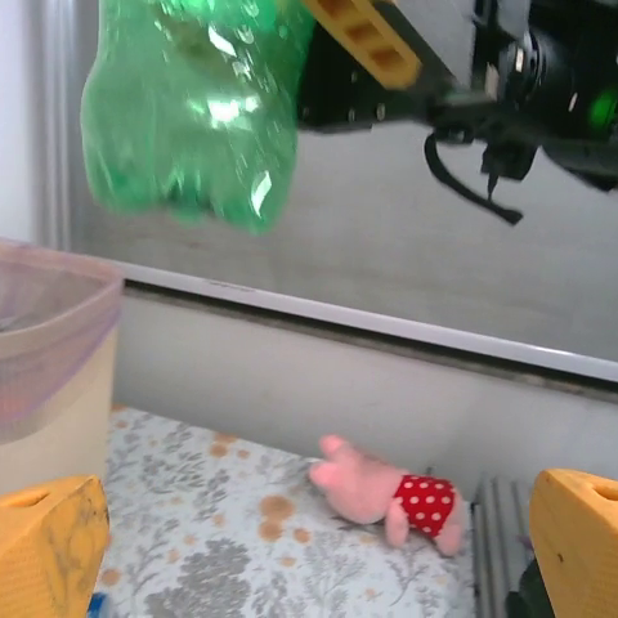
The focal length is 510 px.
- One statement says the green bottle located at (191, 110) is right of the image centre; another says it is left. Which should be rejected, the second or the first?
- the first
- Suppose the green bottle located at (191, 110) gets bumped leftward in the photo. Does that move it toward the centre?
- no
